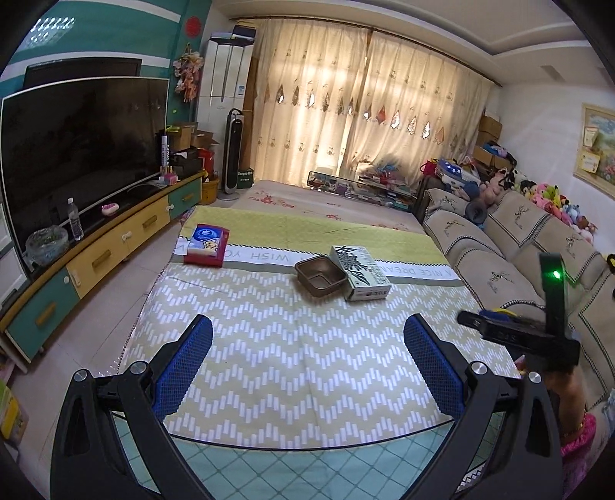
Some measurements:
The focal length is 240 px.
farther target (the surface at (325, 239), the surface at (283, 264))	surface at (325, 239)
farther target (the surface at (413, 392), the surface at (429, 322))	surface at (429, 322)
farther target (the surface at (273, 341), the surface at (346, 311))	surface at (346, 311)
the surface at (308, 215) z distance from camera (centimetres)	189.9
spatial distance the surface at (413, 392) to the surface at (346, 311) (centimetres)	15.5
